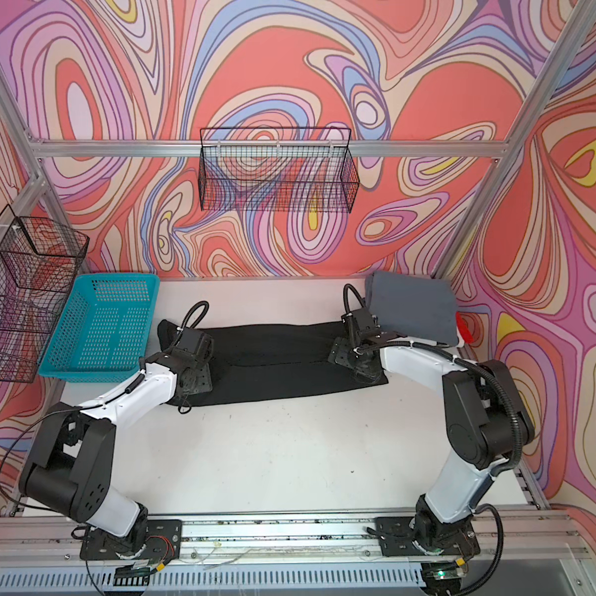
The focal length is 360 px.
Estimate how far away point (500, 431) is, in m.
0.493
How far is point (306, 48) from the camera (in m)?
0.801
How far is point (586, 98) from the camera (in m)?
0.736
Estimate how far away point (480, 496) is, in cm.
56.8
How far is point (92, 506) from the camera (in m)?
0.461
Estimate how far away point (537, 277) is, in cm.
85.1
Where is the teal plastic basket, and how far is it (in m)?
(99, 327), 1.112 m
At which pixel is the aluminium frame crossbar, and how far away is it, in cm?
(38, 147), 91.1 cm
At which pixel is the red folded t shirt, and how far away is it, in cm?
(467, 334), 106.8 cm
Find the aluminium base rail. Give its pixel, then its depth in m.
(2, 540), 0.758 m
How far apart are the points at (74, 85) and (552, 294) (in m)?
1.177
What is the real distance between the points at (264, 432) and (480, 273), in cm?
77.7
